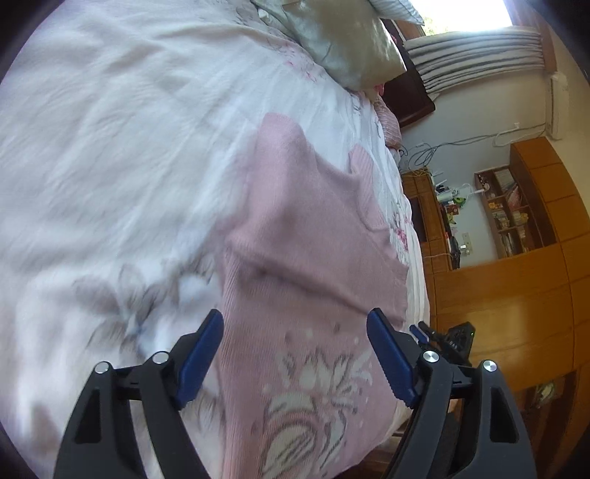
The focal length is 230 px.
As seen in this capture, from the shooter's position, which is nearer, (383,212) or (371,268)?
(371,268)

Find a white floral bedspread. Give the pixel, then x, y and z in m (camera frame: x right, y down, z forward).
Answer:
(111, 155), at (-0.115, -0.060, 0.098)

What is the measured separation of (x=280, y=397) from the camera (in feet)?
0.533

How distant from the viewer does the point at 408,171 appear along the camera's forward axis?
2.202 m

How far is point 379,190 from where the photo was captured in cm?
42.2

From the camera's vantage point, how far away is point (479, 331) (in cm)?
126.6

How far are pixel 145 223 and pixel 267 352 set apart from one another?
127 mm

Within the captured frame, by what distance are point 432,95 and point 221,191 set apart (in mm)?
2019

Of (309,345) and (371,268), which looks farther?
(371,268)

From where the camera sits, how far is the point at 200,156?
150mm

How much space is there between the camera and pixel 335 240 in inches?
9.62

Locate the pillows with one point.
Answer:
(350,41)

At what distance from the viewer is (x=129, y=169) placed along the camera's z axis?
4.26 inches

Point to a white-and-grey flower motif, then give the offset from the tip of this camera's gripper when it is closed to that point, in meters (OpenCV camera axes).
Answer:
(313, 405), offset (0.020, 0.121, 0.057)

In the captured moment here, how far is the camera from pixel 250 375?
14.8cm

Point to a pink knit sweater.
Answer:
(302,228)

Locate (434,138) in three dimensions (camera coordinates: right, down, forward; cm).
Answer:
(141.2, -111.6, 174.6)

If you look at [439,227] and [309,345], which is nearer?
[309,345]

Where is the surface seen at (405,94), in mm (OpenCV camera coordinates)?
(868, -1214, 1304)

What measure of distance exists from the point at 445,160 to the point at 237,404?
8.972ft

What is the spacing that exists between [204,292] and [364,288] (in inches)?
7.99
